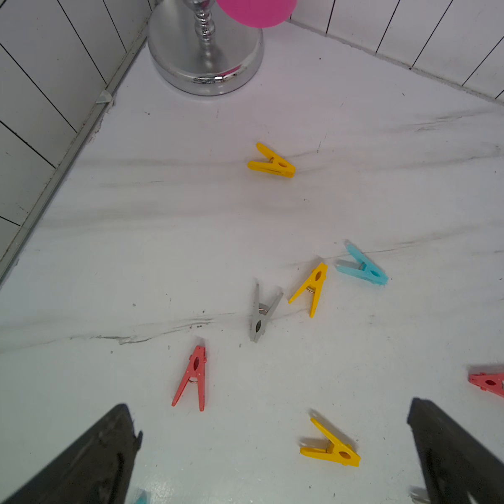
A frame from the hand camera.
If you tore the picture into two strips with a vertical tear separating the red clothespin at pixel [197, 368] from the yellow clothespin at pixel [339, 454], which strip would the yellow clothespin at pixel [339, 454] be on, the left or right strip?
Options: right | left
right

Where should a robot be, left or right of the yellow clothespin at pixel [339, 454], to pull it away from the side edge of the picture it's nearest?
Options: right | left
left

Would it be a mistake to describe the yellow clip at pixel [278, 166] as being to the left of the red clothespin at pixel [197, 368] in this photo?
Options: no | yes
yes

